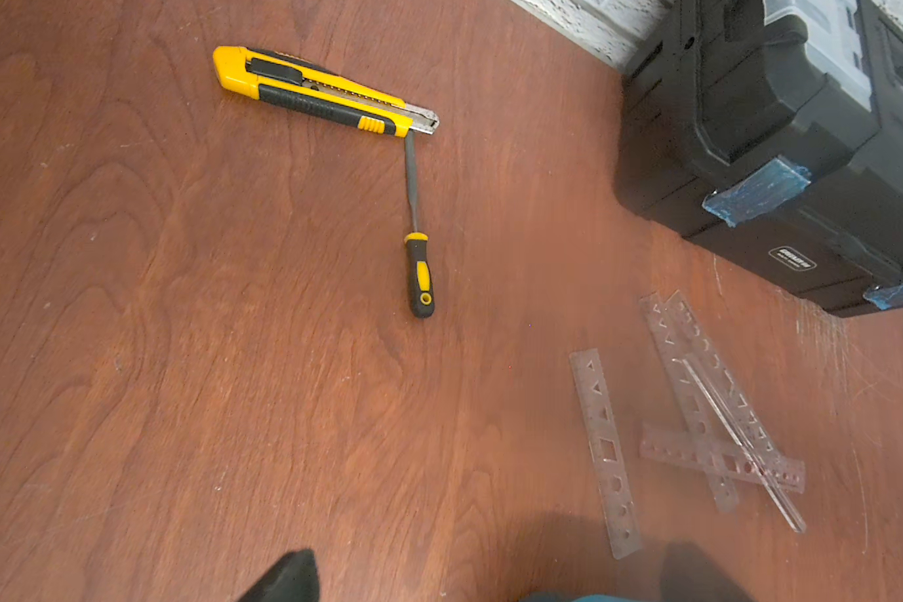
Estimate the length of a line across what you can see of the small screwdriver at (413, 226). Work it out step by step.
Physical size: about 14.7 cm
Edges: (405, 136), (423, 318)
Size in pixels = sqrt((423 - 405)^2 + (318 - 136)^2) = 183 px
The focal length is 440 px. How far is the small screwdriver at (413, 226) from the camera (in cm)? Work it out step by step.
Distance = focal length * physical size / size in pixels = 440 * 14.7 / 183 = 35.3 cm
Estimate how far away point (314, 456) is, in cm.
28.2
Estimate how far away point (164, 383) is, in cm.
25.7
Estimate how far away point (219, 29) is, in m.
0.32
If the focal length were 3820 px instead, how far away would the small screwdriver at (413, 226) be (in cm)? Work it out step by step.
Distance = focal length * physical size / size in pixels = 3820 * 14.7 / 183 = 306.9 cm
